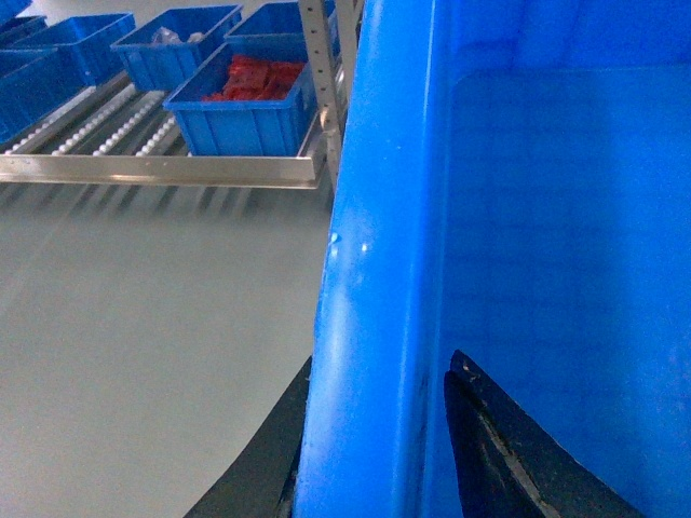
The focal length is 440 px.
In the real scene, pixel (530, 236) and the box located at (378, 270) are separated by 18.8 centimeters, point to point.
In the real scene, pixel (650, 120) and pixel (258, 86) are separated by 132.7 centimeters, point to point.
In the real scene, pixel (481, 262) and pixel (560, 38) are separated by 13.8 centimeters, point to point.
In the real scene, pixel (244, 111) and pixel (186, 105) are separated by 15.9 centimeters, point to point.
